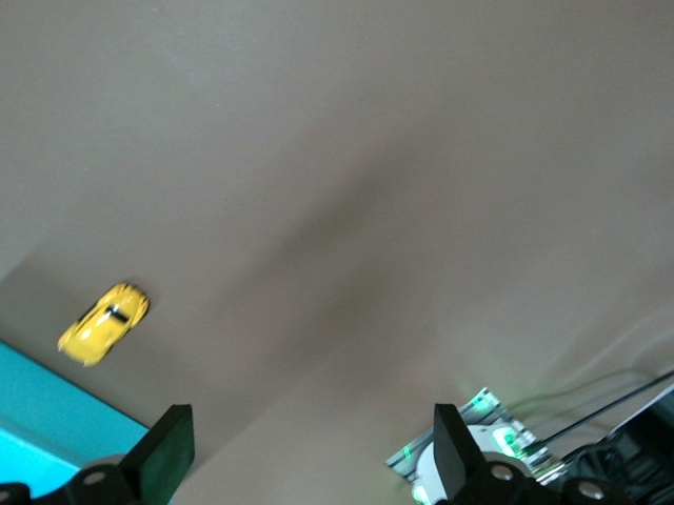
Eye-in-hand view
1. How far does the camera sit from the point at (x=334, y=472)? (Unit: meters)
0.62 metres.
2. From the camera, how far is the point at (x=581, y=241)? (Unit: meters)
0.54 metres.
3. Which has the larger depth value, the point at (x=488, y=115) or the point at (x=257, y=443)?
The point at (x=257, y=443).
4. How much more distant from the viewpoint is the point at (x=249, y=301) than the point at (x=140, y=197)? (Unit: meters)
0.07 metres.
